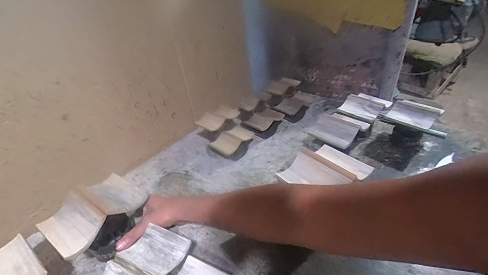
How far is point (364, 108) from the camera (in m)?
0.67
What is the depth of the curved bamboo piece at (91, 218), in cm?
43.9
